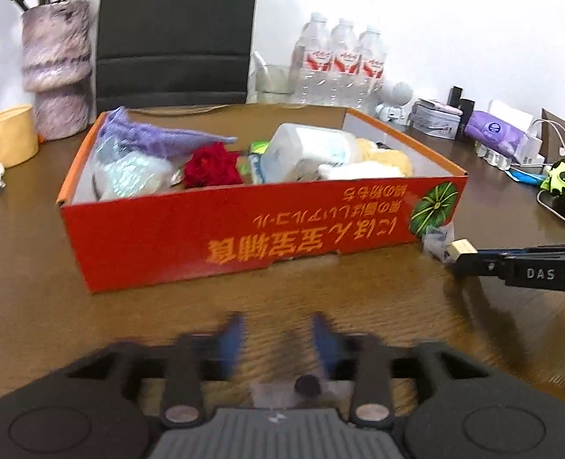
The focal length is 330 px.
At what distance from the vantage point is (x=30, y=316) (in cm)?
16.5

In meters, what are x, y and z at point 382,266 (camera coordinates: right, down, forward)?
(0.082, 0.030, 0.256)

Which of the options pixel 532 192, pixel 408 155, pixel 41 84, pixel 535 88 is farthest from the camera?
pixel 535 88

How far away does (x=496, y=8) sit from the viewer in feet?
2.01

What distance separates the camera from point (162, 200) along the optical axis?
0.17 meters

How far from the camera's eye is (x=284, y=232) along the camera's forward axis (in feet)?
0.73

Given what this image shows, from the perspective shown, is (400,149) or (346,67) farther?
(346,67)

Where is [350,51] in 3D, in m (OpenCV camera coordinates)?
(0.138, -0.363, 0.580)

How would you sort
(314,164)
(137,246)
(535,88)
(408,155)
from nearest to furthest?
(137,246)
(314,164)
(408,155)
(535,88)

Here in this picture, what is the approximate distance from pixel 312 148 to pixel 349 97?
426mm

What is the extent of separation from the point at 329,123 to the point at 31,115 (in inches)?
17.80

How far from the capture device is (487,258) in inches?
8.34

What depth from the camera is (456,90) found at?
0.72 metres

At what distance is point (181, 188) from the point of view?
0.30 m

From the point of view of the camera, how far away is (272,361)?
172 mm

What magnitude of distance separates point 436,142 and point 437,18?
33.2 centimetres

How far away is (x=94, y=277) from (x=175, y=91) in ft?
1.27

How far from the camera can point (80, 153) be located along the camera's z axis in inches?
8.31

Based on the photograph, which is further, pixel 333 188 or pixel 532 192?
pixel 532 192

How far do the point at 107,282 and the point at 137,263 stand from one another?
0.090 ft

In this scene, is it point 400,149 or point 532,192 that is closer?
point 400,149

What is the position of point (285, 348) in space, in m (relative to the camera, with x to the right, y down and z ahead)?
(0.002, 0.069, 0.181)

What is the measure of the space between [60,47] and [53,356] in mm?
470
